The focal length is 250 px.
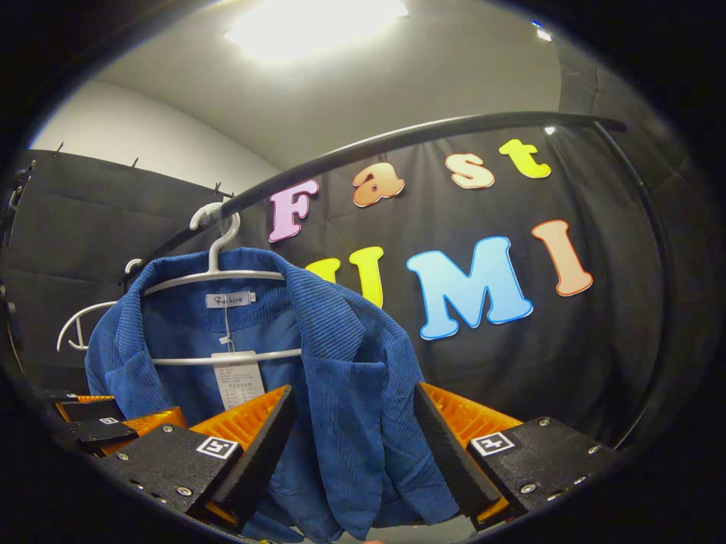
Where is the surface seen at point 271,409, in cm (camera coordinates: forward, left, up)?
(11.5, 5.4, -9.4)

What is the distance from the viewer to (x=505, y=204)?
0.824m

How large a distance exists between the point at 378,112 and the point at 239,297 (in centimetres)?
258.0

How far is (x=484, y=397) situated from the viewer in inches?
24.18

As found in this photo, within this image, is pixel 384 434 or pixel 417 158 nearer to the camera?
pixel 384 434

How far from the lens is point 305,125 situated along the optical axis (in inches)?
81.21

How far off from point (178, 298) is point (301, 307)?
0.465ft

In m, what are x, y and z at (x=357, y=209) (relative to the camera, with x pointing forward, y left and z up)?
(1.077, 0.024, 0.324)

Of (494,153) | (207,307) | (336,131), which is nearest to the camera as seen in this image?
(207,307)

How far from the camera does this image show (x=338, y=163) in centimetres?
18.7

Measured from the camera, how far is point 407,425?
0.220 metres

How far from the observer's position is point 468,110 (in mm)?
1829

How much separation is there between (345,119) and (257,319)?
260.0cm

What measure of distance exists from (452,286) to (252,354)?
719 millimetres

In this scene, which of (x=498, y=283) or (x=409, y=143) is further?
(x=498, y=283)

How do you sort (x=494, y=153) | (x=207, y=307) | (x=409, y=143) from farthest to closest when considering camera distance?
1. (x=494, y=153)
2. (x=207, y=307)
3. (x=409, y=143)

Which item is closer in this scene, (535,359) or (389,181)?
(535,359)

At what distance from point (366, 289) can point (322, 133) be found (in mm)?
2267

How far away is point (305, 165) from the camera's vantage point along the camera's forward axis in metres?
0.190

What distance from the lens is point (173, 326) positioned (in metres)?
0.195

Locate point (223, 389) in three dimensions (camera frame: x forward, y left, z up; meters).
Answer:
(0.195, 0.145, -0.140)

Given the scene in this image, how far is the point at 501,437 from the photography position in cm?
6.4

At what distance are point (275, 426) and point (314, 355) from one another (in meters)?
0.101
